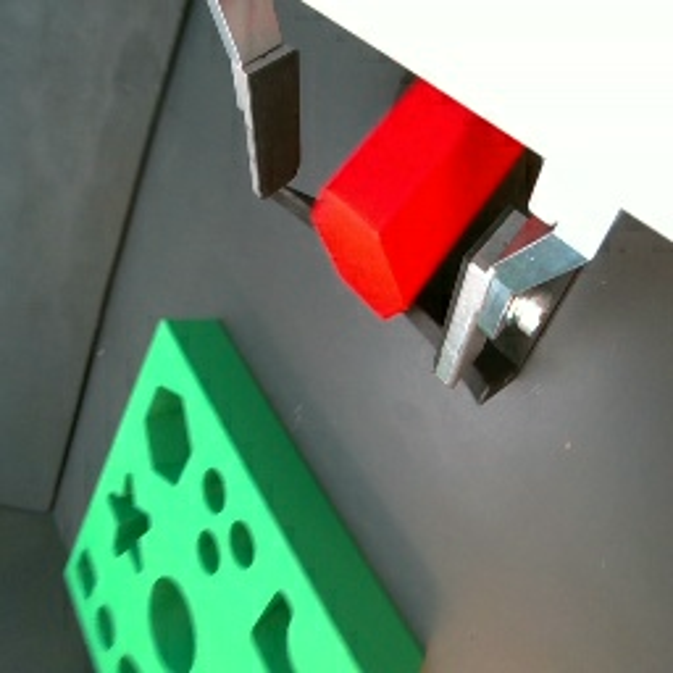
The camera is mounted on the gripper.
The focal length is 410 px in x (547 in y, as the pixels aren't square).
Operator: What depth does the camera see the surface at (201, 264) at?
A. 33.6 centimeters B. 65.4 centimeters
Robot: A.
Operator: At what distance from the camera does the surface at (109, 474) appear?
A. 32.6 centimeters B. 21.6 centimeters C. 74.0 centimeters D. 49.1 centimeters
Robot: A.
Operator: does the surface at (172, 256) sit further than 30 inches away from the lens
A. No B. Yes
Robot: A.
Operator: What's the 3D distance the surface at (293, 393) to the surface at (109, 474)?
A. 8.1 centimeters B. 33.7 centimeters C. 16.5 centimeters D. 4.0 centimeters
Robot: C.
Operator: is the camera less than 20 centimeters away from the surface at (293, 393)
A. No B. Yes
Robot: A.
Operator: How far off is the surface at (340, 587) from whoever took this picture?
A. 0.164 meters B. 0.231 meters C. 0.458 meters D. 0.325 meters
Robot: B.
